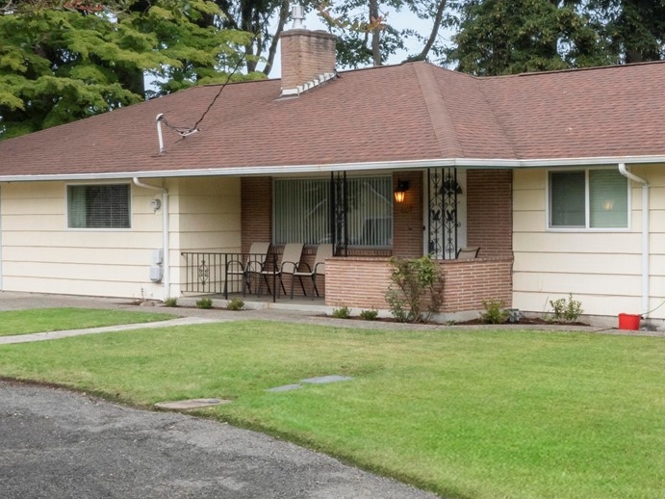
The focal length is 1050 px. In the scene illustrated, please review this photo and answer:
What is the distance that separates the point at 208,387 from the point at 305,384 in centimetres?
94

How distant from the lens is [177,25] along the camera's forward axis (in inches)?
1186

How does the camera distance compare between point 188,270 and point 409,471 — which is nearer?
point 409,471

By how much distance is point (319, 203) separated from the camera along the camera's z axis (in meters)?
19.8

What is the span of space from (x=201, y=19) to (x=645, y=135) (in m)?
22.4

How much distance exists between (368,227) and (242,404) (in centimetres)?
957

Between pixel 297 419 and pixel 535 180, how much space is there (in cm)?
887

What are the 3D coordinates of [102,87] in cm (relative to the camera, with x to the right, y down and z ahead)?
(-598, -430, 2885)

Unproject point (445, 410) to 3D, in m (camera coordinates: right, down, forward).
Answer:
(0.97, 1.37, 8.94)

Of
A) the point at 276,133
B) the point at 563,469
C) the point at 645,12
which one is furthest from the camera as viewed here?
the point at 645,12

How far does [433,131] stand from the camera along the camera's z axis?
16.8 m

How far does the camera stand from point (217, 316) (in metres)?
17.6

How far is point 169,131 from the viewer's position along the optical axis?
21.8 metres

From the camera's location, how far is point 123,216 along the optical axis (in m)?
21.1

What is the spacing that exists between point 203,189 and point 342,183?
283cm

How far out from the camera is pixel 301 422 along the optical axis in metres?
8.74

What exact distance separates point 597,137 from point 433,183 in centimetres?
290

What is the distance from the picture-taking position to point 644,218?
49.7 ft

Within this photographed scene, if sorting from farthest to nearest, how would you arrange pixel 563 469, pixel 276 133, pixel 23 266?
pixel 23 266
pixel 276 133
pixel 563 469

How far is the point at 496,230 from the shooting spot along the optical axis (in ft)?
56.1

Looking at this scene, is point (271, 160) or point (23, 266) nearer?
point (271, 160)

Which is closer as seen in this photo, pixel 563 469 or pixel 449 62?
pixel 563 469

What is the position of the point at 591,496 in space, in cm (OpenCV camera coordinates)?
(155, 148, 620)
